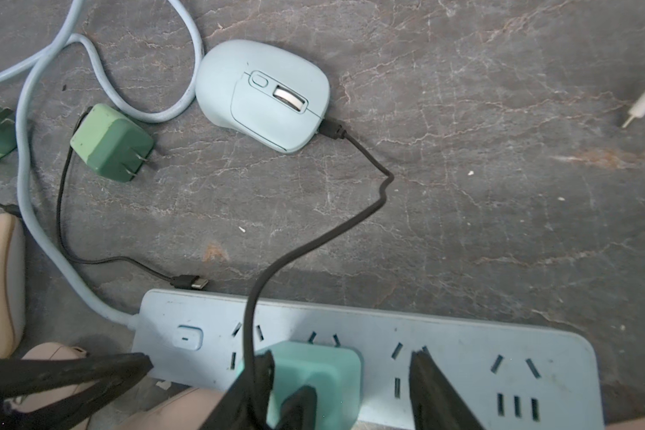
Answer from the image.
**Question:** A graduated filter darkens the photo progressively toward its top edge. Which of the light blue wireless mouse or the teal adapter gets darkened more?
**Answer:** the light blue wireless mouse

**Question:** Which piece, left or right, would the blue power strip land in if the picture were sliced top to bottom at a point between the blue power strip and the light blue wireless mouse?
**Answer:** right

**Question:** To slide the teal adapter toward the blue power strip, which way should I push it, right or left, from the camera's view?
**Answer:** right

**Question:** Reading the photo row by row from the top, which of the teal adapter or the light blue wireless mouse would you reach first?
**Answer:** the light blue wireless mouse

